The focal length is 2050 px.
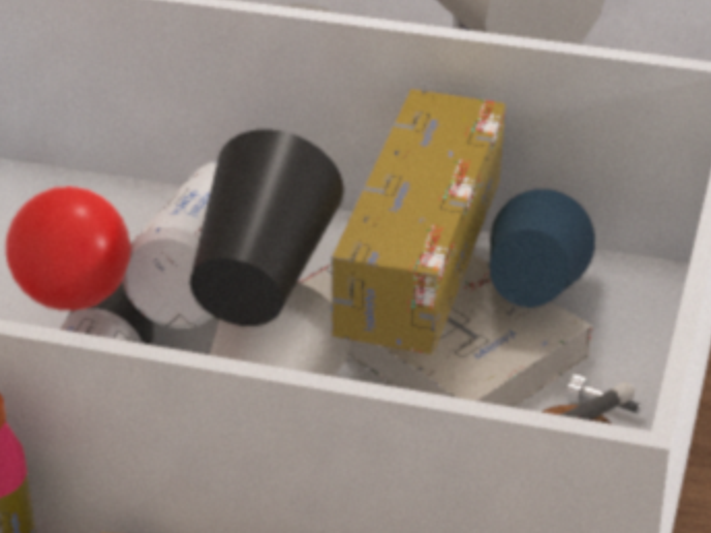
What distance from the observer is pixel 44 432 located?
1246 mm

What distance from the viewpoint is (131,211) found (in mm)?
1582

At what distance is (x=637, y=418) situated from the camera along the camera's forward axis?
4.561 ft

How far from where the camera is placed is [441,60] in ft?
4.84

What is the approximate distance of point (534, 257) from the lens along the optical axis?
138.2 centimetres

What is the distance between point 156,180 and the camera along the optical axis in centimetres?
161.3

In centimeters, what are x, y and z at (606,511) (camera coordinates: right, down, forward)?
(14.2, 13.8, 116.2)

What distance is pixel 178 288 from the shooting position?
1366 mm

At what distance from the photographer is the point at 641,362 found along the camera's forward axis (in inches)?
56.54

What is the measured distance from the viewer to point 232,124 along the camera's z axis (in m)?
1.56

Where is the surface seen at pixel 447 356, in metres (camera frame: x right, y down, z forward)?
(0.063, 0.061, 1.398)

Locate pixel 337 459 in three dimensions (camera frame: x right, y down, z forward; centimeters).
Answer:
(-1.0, 11.2, 119.3)
